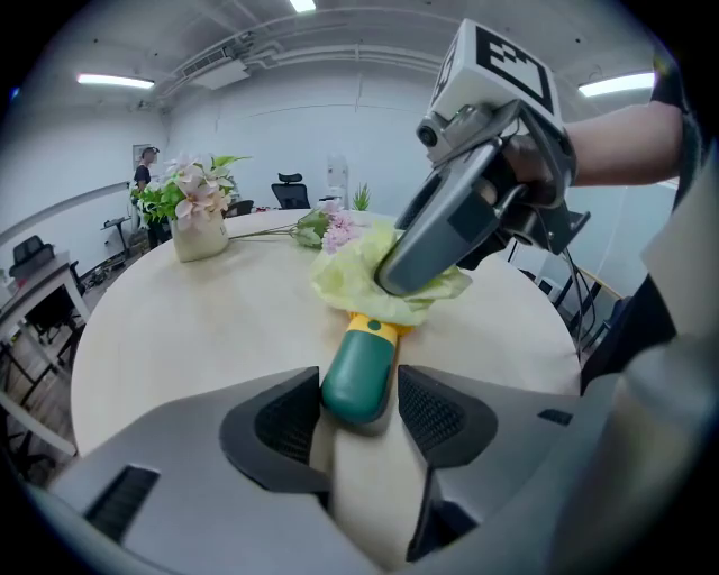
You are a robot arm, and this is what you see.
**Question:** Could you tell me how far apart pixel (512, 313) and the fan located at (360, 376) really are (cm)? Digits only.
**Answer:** 24.8

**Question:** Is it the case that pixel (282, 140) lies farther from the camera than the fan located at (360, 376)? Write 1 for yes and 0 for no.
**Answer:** 1

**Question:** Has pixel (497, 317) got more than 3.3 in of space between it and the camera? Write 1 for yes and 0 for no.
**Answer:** 1

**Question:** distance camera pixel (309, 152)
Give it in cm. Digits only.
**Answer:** 220.3

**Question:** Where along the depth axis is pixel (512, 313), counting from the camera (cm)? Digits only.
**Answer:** 19.8

